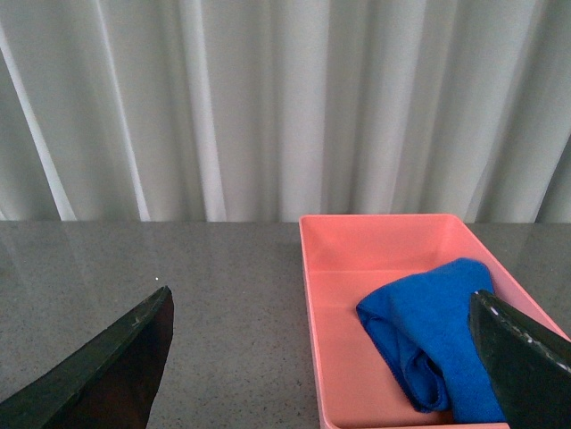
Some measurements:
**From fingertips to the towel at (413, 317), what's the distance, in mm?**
336

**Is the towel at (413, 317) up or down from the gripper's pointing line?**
down

